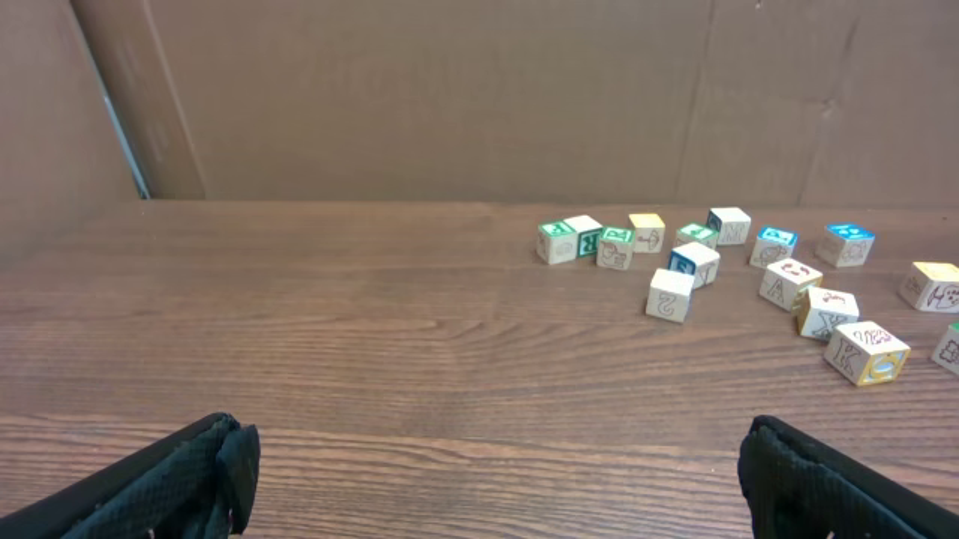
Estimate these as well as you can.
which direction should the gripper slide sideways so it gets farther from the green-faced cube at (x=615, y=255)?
Left

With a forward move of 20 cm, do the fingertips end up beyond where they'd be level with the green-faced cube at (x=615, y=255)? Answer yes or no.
No

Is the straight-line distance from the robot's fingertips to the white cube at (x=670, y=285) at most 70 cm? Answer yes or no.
Yes

